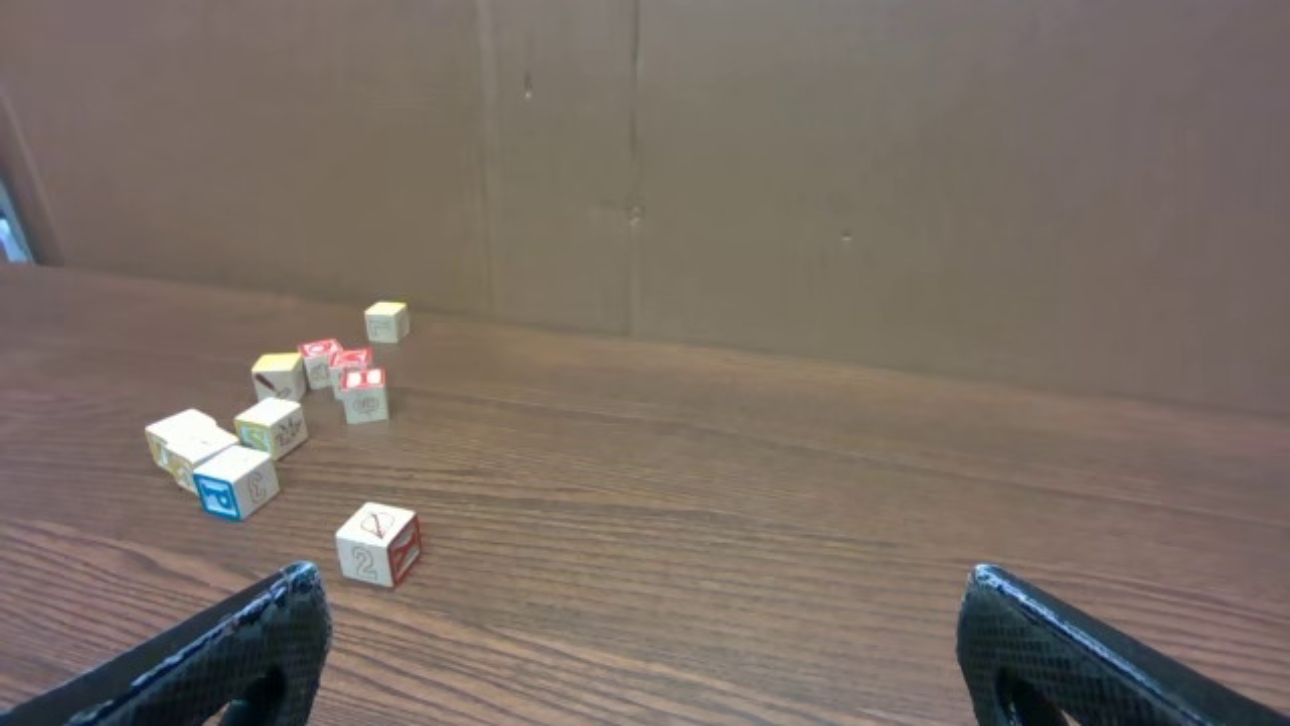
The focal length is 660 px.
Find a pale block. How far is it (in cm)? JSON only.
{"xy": [377, 537], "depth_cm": 33.5}
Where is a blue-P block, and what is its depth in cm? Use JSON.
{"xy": [216, 495], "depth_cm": 38.2}
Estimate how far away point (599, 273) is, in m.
0.635
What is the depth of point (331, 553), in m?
0.364
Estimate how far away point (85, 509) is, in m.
0.392
